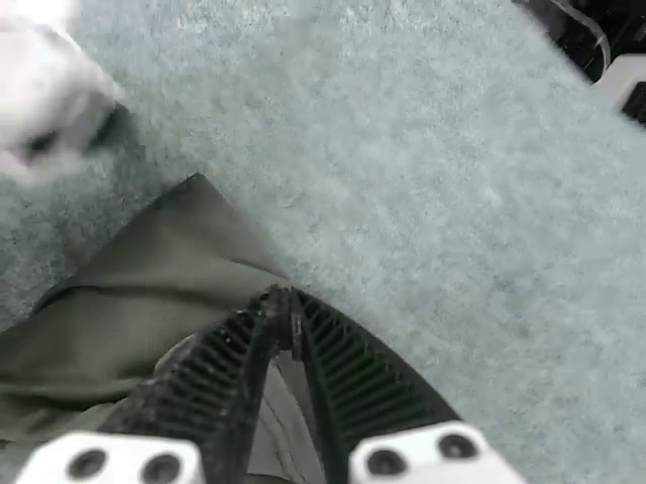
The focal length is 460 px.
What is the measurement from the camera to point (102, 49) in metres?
0.236

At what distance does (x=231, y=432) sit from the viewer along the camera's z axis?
0.086 meters

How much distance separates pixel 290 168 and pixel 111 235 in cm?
9.8

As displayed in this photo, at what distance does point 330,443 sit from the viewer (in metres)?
0.087

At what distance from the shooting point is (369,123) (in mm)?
262

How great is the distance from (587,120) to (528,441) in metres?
0.200

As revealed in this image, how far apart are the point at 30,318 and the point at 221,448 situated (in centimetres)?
17.9

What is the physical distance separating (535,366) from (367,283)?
11.6 centimetres

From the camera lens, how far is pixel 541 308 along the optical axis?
0.914 ft

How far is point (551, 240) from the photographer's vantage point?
0.281 m

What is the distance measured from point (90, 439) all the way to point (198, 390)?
0.021 metres

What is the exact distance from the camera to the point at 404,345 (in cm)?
26.0

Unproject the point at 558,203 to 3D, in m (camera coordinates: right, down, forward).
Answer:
(0.148, -0.020, 0.282)

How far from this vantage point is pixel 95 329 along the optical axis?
0.208 meters

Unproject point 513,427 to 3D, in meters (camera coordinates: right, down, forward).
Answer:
(0.116, 0.113, 0.271)

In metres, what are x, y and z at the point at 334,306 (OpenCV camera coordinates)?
(0.010, 0.039, 0.254)

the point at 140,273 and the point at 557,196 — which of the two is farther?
the point at 557,196

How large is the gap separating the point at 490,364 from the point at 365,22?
0.211 metres

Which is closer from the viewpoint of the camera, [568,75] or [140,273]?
[140,273]

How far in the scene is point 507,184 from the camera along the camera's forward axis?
276 mm
